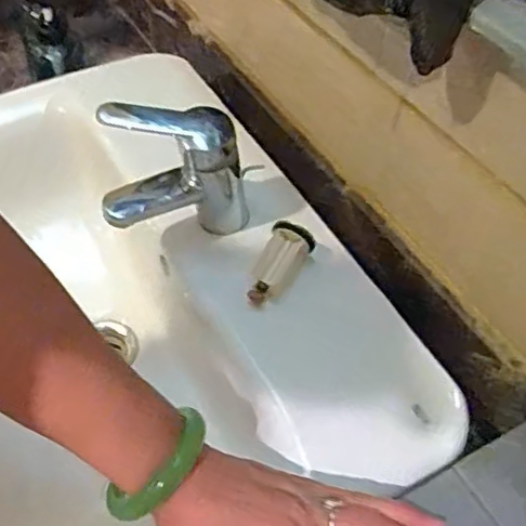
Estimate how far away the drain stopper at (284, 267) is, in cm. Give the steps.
Opposite edges: (296, 224), (258, 307)
Actual span ≈ 7.5 cm
Apparent span = √((296 - 258)² + (307 - 224)²) = 91 px
Focal length ≈ 650 px
Distance = focal length · actual span / apparent span = 650 · 7.5 / 91 = 53.6 cm
